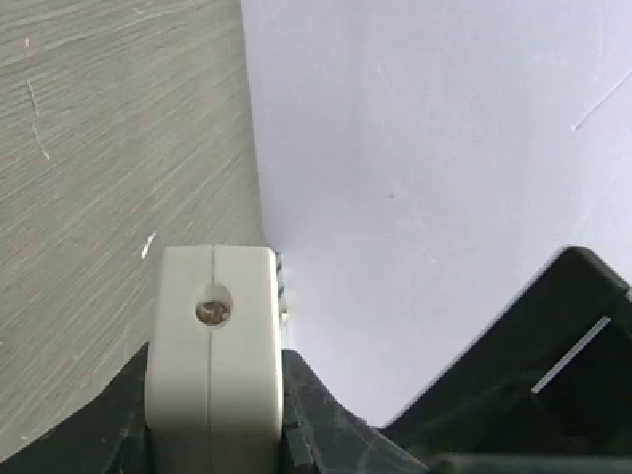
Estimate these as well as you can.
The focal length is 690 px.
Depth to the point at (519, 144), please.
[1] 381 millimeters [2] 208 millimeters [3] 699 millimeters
3
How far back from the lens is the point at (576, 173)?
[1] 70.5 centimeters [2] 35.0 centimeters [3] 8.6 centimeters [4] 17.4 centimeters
1
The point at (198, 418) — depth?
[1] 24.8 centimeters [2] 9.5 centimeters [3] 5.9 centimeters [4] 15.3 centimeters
2
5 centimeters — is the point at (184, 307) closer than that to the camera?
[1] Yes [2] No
2
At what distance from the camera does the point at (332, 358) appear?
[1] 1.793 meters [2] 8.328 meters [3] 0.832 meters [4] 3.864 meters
3
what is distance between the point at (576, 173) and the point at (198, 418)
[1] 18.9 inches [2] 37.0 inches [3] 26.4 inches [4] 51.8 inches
3
